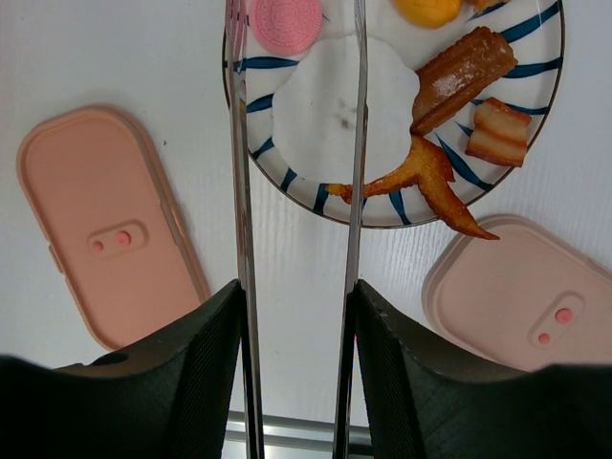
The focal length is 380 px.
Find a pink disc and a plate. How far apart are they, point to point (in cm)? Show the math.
Pink disc: pixel (285, 26), depth ≈ 22.9 cm
Plate: pixel (532, 24), depth ≈ 22.0 cm
Gap across the image ≈ 14.7 cm
Depth gap = 22.9 − 22.0 = 0.9 cm
Straight-line distance = √(gap across the image² + depth gap²) = √(14.7² + 0.9²) = 14.7 cm
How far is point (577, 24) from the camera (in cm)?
22.7
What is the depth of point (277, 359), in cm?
29.5
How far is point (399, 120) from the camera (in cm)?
21.8
